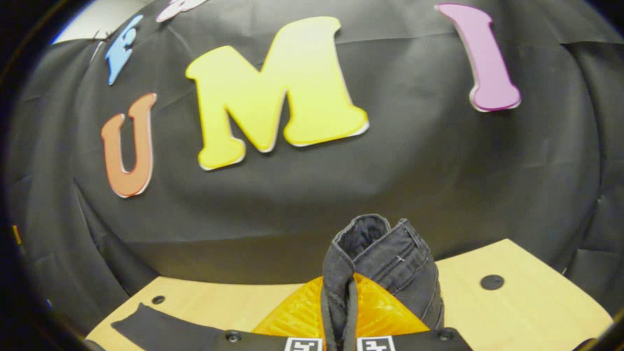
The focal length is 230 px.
The estimated depth of the point at <357, 275> from the camera is 126 millimetres.
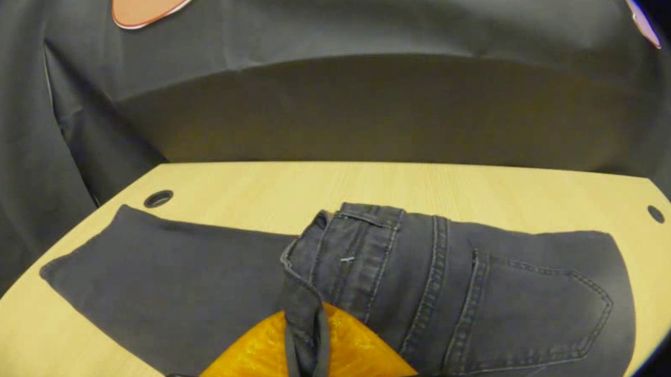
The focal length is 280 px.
The estimated depth of the point at <524, 111> from the camera is 328 millimetres.
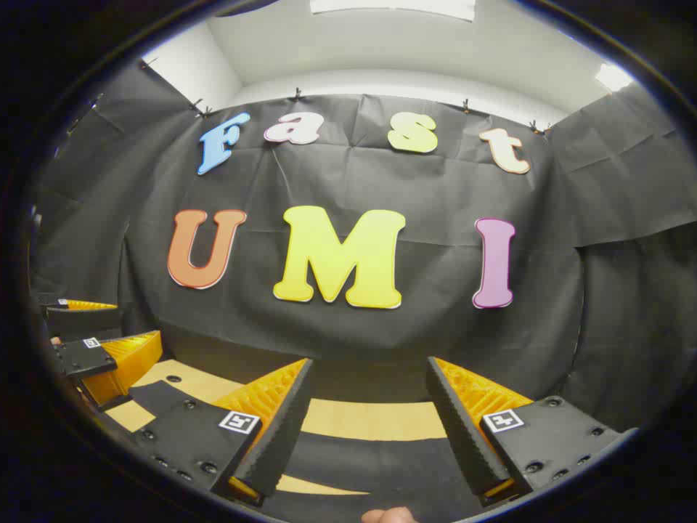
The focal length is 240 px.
The estimated depth of the point at <452, 371> from the camera is 110 millimetres.
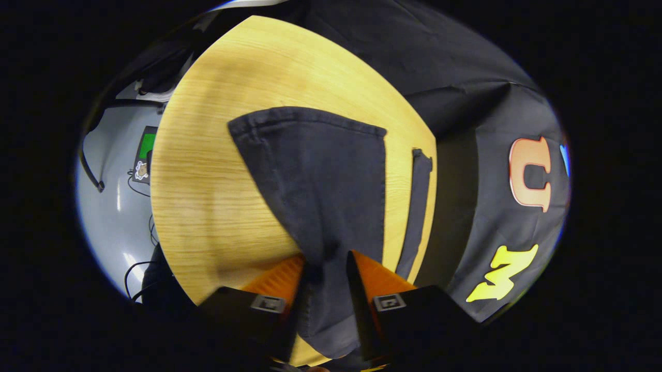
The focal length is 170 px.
The estimated depth of the point at <294, 295> from the camera is 71 millimetres.
